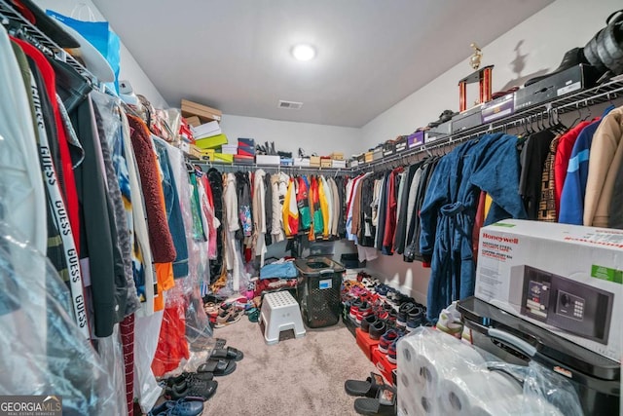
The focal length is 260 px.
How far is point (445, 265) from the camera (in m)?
1.33
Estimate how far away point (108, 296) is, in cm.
69.9
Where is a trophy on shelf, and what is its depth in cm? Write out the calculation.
Location: (476, 78)
Opposite edges: (464, 110), (481, 50)
Span in the image = √((481 - 464)² + (110 - 50)²) = 62 px
Actual span ≈ 36.0 cm
Distance from the camera = focal length · actual span / span in the image = 260 · 36.0 / 62 = 151.0 cm
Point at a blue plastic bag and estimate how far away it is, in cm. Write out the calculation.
Location: (96, 39)
Opposite edges: (46, 10), (120, 61)
Span in the image = √((120 - 46)² + (61 - 10)²) = 90 px
Actual span ≈ 33.5 cm
Distance from the camera = focal length · actual span / span in the image = 260 · 33.5 / 90 = 96.8 cm
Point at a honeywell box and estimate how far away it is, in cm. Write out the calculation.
Location: (557, 279)
Opposite edges: (481, 238), (621, 314)
Span in the image = √((621 - 481)² + (314 - 238)²) = 159 px
Actual span ≈ 44.8 cm
Distance from the camera = focal length · actual span / span in the image = 260 · 44.8 / 159 = 73.3 cm
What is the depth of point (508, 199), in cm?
109.1
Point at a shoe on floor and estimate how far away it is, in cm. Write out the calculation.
Location: (193, 389)
Opposite edges: (164, 393), (217, 386)
Span in the image = √((217 - 164)² + (393 - 386)²) = 53 px
Actual span ≈ 26.9 cm
Distance from the camera = focal length · actual span / span in the image = 260 · 26.9 / 53 = 132.0 cm
